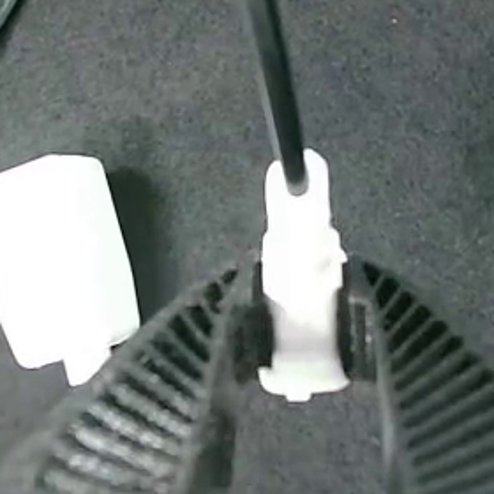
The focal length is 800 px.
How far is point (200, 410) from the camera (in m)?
0.095
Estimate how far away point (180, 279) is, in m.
0.204
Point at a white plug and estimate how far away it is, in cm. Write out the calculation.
Location: (302, 232)
Endpoints: (264, 275), (341, 274)
Apparent span = √((341 − 264)² + (275 − 274)²) = 77 px
Physical span ≈ 1.2 cm
Depth = focal length × physical span ÷ apparent span = 800 × 1.2 ÷ 77 = 12.5 cm
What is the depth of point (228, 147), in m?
0.207
